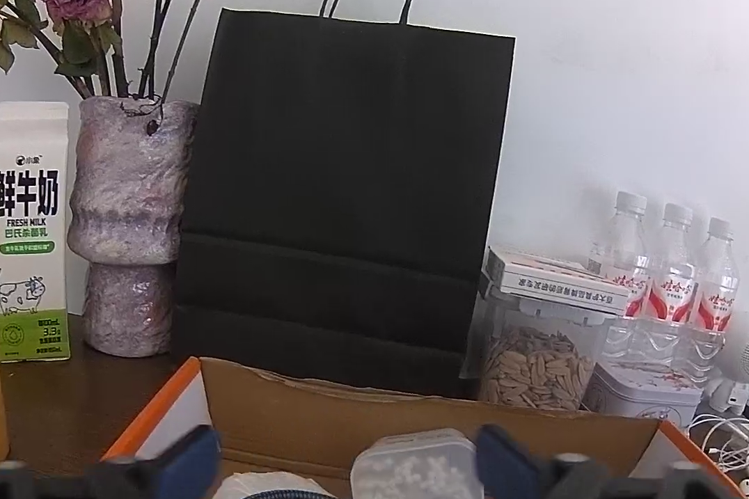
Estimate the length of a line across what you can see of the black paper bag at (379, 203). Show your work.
Physical size ≈ 25.1 cm
Edge pixels: (189, 177), (488, 219)
Apparent size = sqrt((488 - 189)^2 + (219 - 177)^2) = 302 px
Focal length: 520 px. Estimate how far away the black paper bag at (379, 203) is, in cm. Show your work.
Depth = focal length * physical size / apparent size = 520 * 25.1 / 302 = 43.2 cm
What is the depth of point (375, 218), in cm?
41.6
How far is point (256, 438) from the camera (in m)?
0.331
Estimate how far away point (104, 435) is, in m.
0.337
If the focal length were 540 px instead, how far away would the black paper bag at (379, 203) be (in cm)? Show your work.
Depth = focal length * physical size / apparent size = 540 * 25.1 / 302 = 44.9 cm
